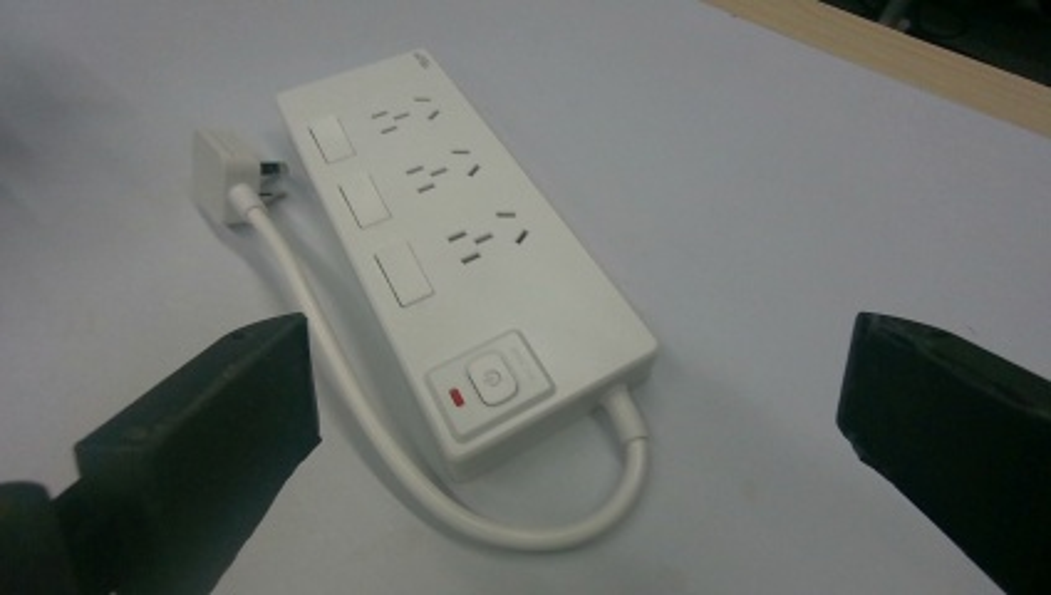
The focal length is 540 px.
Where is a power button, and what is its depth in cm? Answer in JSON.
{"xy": [492, 375], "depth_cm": 18.7}
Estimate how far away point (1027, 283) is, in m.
0.241
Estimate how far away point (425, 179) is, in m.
0.240
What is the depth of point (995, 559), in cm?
6.7
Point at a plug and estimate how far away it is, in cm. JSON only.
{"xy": [229, 164], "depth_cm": 22.9}
